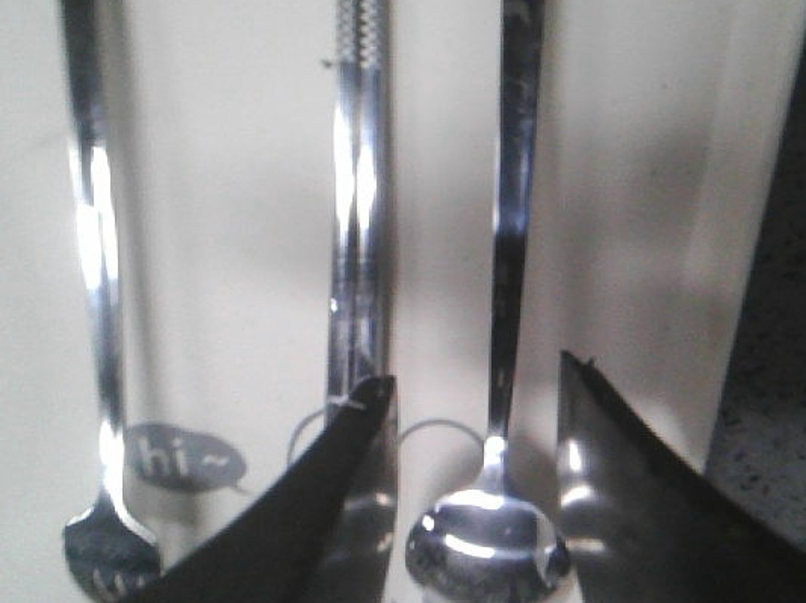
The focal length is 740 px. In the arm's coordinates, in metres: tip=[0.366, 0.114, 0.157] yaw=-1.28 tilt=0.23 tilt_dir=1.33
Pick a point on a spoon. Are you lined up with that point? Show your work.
Spoon: pixel (483, 547)
Where the gripper would land: (518, 342)
Offset right in the picture ~ -0.007 m
Offset up in the picture ~ -0.045 m
Picture right, in the arm's axes = (cos(yaw), sin(yaw)) = (cos(-1.28), sin(-1.28)) = (0.287, -0.958)
Picture up, in the arm's axes = (-sin(yaw), cos(yaw)) = (0.958, 0.287)
Move = offset right * picture right + offset up * picture up = -0.007 * (0.287, -0.958) + (-0.045) * (0.958, 0.287) = (-0.045, -0.006) m
Target = tip + move = (0.366, 0.114) + (-0.045, -0.006) = (0.321, 0.108) m
Length of the move = sqrt((-0.045)**2 + (-0.006)**2) = 0.045 m
Lined up (within 0.02 m)? 0.045 >= 0.02, so no
